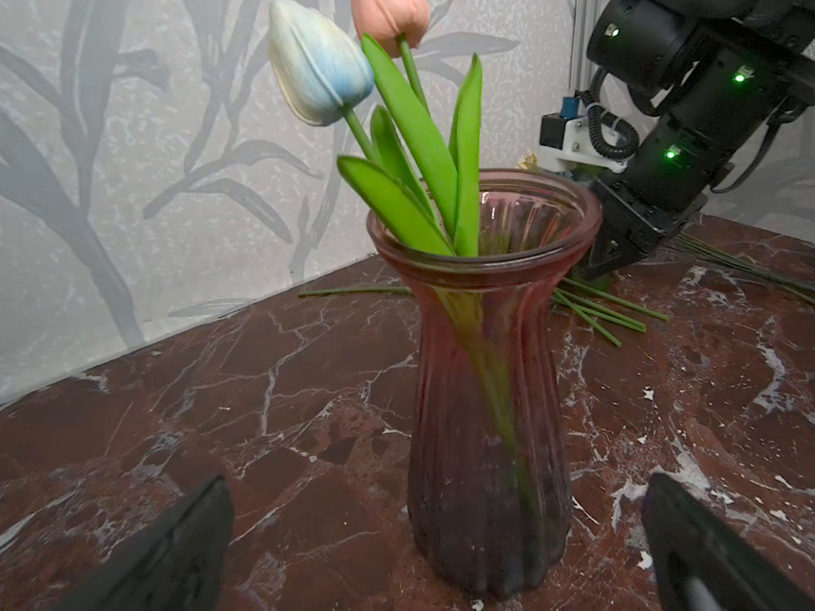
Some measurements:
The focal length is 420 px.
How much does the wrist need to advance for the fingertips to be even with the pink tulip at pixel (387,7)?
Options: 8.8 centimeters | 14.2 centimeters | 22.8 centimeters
14.2 centimeters

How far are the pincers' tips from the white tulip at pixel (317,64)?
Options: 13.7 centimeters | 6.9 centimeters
13.7 centimeters

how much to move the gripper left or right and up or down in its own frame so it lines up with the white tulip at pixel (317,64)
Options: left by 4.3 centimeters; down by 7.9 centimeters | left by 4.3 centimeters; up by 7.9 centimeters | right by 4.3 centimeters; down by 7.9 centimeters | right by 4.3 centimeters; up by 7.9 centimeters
left by 4.3 centimeters; up by 7.9 centimeters

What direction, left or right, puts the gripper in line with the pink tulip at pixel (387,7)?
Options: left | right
left

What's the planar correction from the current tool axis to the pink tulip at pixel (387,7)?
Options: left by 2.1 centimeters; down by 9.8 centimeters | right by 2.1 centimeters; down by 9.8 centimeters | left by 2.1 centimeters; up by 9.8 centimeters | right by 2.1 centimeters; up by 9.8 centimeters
left by 2.1 centimeters; up by 9.8 centimeters

